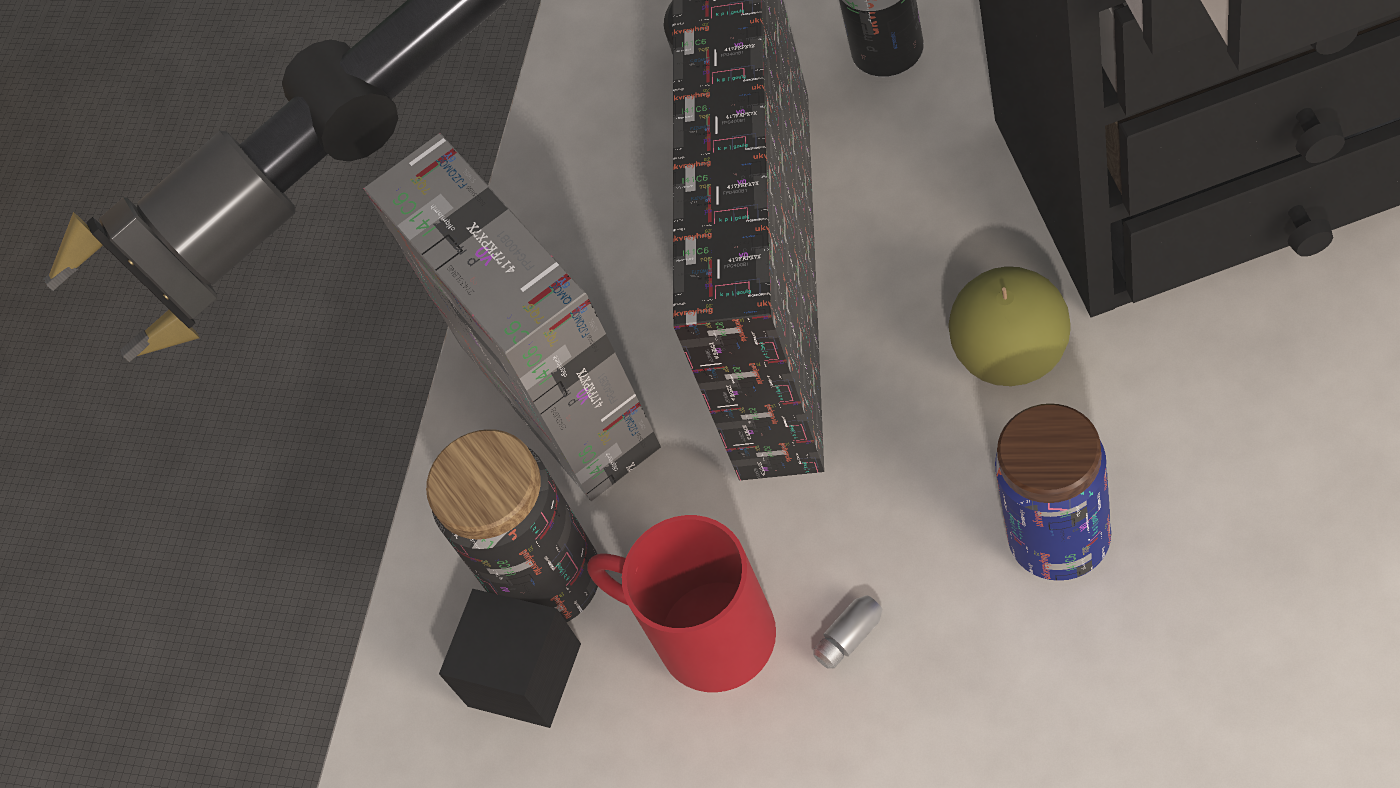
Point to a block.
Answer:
(510, 657)

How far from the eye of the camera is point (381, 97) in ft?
4.323

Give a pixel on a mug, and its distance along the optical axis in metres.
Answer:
(691, 592), 1.276 metres

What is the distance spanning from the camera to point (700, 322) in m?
1.138

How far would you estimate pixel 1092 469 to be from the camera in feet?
3.707

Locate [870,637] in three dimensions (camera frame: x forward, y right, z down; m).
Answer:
(1.241, 0.106, 0.151)

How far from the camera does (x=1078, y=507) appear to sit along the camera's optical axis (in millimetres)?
1144

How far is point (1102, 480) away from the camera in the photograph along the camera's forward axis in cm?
114.6

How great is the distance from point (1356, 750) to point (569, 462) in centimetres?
50.5

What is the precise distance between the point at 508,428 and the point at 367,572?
0.736 meters

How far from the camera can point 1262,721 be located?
3.823 ft

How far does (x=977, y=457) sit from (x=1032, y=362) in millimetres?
74

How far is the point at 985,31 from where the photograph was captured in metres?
1.316

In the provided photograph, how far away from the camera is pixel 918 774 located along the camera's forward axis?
119.2 centimetres

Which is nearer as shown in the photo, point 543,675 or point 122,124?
point 543,675

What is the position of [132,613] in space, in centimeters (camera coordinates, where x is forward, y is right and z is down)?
(209.1, -59.4, 23.0)

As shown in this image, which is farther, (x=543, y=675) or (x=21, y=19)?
(x=21, y=19)

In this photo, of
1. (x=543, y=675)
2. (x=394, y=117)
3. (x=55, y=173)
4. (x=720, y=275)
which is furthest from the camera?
(x=55, y=173)

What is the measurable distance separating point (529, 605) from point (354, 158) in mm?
334
